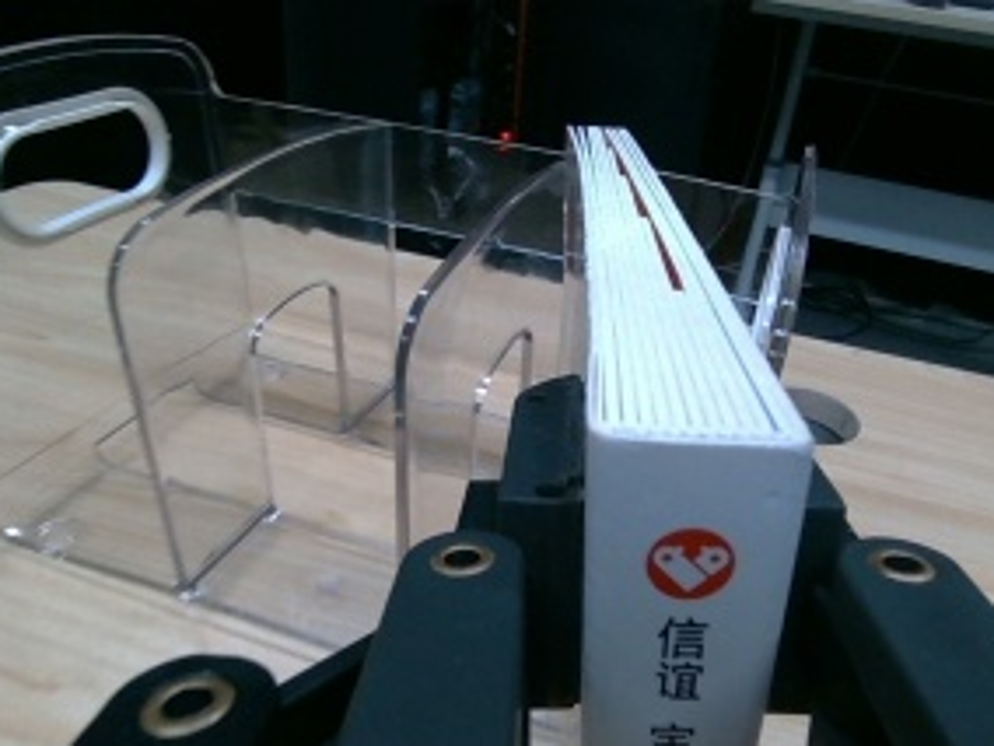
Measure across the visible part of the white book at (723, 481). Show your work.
True size ≈ 1.9 cm
Edges: (587, 484), (811, 480)
Size in pixels = √((811 − 587)² + (484 − 480)²) = 224 px
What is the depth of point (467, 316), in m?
0.203
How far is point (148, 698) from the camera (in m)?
0.057
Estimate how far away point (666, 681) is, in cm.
7.4
